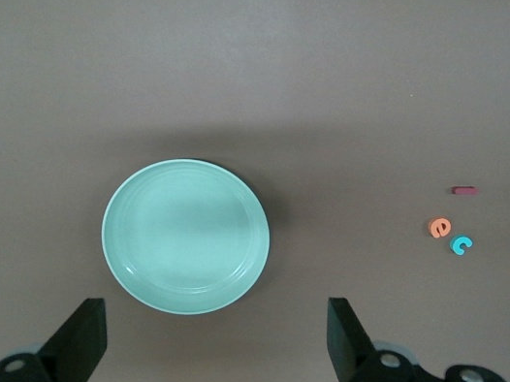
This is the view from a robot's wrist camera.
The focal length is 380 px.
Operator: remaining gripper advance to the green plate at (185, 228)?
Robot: 29.2cm
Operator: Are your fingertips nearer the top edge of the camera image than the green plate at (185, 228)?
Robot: no
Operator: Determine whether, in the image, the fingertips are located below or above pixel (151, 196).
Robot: below
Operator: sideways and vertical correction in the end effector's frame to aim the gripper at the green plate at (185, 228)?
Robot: left 5.8cm, then down 4.2cm
